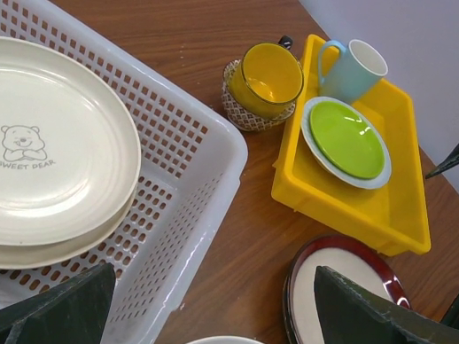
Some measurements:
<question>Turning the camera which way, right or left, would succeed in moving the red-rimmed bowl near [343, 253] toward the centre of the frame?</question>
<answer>right</answer>
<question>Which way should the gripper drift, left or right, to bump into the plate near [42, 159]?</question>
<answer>left</answer>
